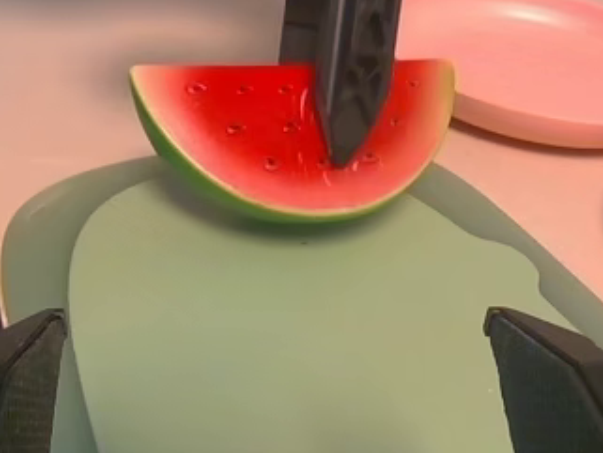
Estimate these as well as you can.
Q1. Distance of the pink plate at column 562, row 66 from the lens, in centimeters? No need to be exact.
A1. 47 centimeters

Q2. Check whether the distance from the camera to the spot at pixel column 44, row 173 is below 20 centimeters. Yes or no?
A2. no

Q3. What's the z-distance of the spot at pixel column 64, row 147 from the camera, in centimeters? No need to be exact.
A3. 34 centimeters

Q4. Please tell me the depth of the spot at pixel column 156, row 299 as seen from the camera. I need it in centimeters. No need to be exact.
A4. 27 centimeters

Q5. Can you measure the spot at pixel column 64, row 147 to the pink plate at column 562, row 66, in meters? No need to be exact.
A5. 0.30 meters

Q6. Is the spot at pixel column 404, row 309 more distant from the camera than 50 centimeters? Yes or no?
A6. no

